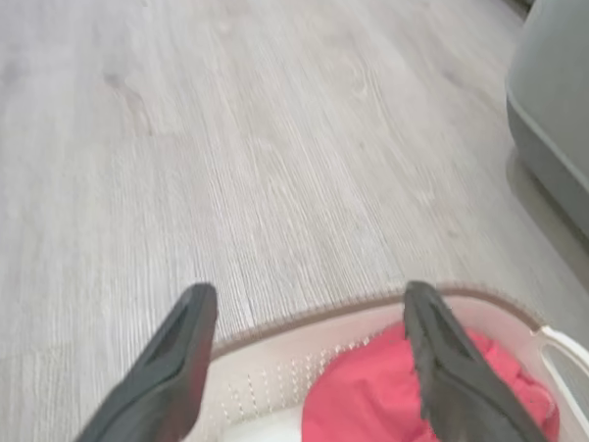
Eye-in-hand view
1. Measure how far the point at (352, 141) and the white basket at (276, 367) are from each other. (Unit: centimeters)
42.4
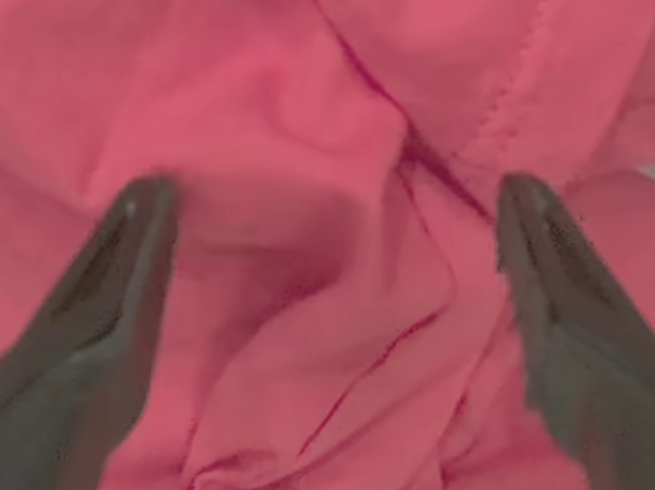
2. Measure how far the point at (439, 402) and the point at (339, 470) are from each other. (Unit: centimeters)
2.2
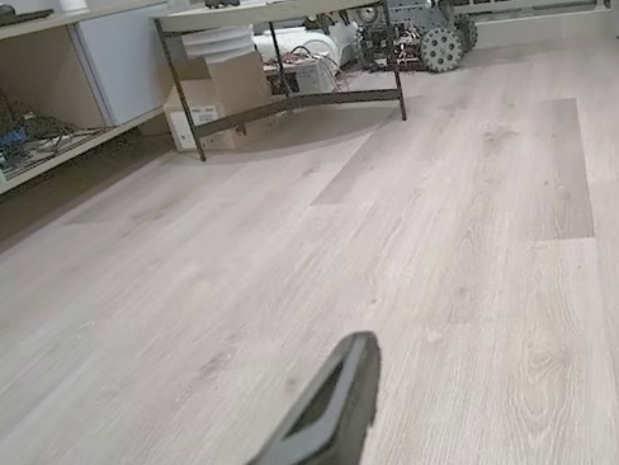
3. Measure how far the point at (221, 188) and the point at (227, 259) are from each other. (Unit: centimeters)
55.5
